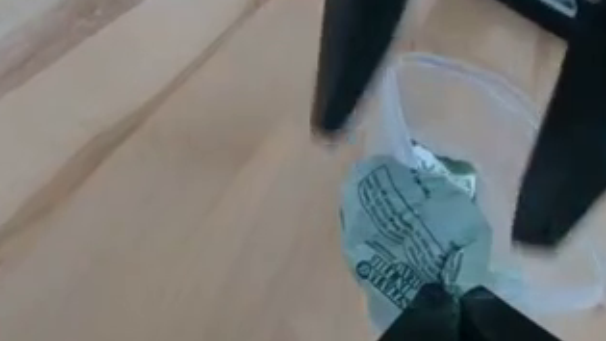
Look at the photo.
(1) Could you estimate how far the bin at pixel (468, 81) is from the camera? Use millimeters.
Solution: I'd say 331 mm.
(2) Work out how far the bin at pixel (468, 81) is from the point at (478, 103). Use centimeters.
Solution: Somewhere around 2.2 cm.
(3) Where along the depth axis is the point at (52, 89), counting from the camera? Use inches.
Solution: Its depth is about 10.9 in.
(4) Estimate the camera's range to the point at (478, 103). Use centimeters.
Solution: Depth: 34.7 cm.
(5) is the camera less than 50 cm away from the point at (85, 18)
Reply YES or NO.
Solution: YES.
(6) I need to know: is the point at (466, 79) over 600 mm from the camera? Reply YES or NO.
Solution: NO.
